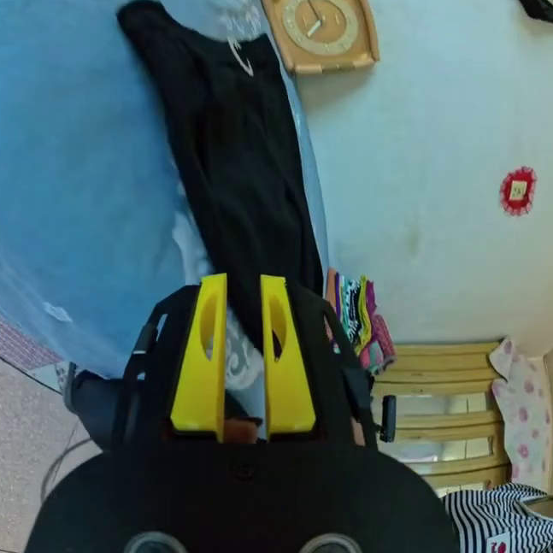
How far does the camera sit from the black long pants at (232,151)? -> The distance between the lens and the black long pants at (232,151) is 0.26 m.
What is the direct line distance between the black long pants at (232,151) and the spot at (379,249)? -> The 3D distance between the black long pants at (232,151) and the spot at (379,249) comes to 1.27 m.
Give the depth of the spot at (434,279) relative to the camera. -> The distance between the lens and the spot at (434,279) is 1.41 m.
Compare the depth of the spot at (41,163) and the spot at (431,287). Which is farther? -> For the spot at (41,163) versus the spot at (431,287), the deeper object is the spot at (431,287).
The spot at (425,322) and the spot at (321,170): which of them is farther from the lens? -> For the spot at (425,322) versus the spot at (321,170), the deeper object is the spot at (425,322).
